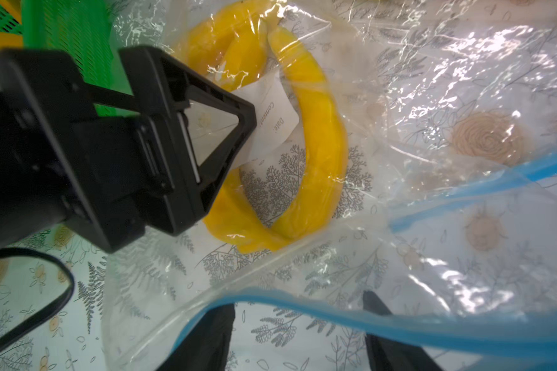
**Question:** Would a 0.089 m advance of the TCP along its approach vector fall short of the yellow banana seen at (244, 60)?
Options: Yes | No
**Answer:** Yes

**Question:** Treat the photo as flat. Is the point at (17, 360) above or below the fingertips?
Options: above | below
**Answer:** below

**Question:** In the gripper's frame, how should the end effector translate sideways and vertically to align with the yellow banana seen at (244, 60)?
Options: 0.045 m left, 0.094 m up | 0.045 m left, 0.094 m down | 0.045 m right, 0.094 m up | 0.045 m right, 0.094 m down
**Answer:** 0.045 m left, 0.094 m up

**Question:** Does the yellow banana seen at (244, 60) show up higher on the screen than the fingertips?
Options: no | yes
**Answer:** yes

